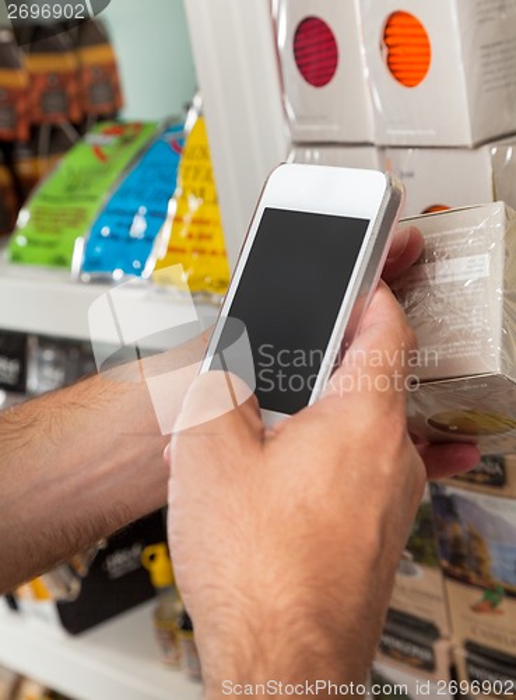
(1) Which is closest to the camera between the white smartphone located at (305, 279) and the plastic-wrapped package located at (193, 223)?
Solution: the white smartphone
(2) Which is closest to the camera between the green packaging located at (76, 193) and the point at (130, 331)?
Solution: the point at (130, 331)
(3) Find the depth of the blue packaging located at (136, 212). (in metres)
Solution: 0.958 m
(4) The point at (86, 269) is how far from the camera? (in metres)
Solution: 0.953 m
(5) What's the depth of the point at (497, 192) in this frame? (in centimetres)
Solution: 72.3 cm
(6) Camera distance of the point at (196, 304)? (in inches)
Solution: 33.5 in
